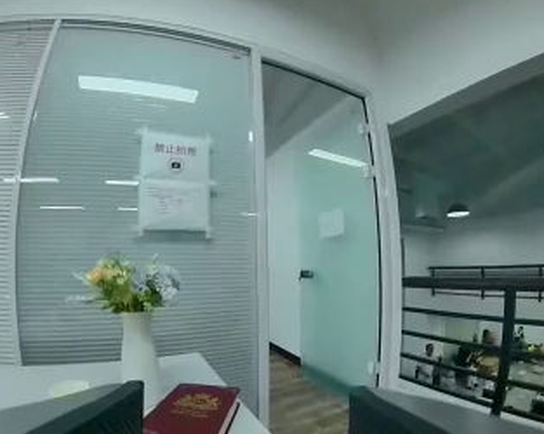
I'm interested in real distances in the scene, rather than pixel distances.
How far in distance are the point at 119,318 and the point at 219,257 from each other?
0.515m

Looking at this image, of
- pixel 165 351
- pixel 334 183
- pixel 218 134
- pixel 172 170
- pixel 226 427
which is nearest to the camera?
pixel 226 427

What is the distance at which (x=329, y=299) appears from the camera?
2041mm

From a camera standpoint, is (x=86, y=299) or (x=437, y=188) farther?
(x=437, y=188)

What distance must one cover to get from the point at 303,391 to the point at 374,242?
134.9 centimetres

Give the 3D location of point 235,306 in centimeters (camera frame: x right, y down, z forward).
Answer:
(-16.7, 41.4, 116.2)

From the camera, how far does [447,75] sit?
4.919 ft

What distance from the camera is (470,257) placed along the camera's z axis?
4.304 m

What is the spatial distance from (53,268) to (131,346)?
0.662 meters

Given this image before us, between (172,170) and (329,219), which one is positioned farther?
(329,219)

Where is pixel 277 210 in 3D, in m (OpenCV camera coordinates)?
(0.056, -0.067, 2.813)

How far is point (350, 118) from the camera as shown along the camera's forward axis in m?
1.979

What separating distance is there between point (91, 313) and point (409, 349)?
2062mm

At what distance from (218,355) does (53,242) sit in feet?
2.864

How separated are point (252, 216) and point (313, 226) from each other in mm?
1103

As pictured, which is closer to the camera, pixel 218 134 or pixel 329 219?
pixel 218 134

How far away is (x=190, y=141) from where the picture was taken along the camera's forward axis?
1187 mm

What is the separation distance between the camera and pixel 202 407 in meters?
0.421

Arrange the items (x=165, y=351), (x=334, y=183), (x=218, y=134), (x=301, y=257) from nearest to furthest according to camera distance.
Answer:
(x=165, y=351) → (x=218, y=134) → (x=334, y=183) → (x=301, y=257)

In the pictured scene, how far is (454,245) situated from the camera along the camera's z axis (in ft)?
15.168

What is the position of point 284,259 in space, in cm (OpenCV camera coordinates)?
(12.8, 43.1, 266.3)

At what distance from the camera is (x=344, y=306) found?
1892mm

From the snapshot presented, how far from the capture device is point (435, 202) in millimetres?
4528
